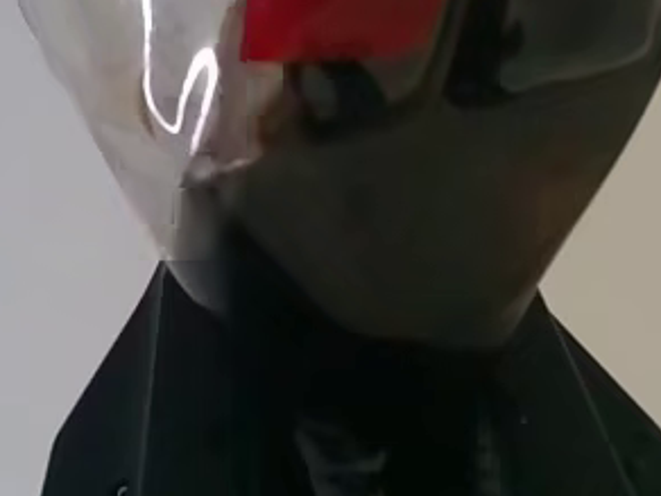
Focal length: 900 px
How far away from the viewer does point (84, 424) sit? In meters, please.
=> 0.066 meters, roughly.
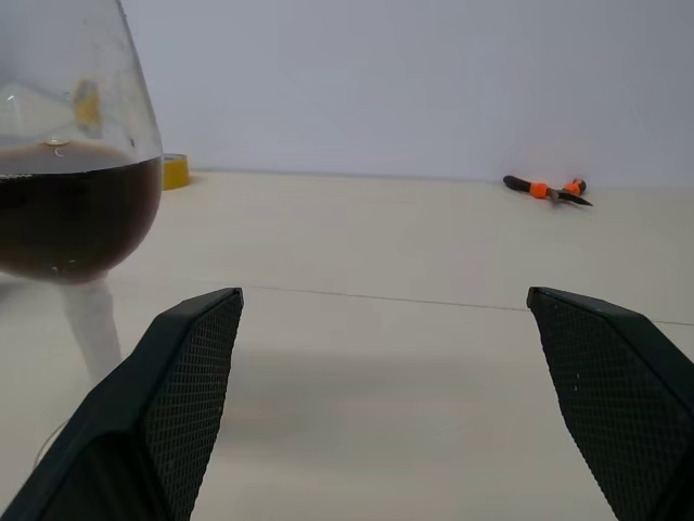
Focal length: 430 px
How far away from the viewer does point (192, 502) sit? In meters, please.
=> 0.071 meters, roughly.
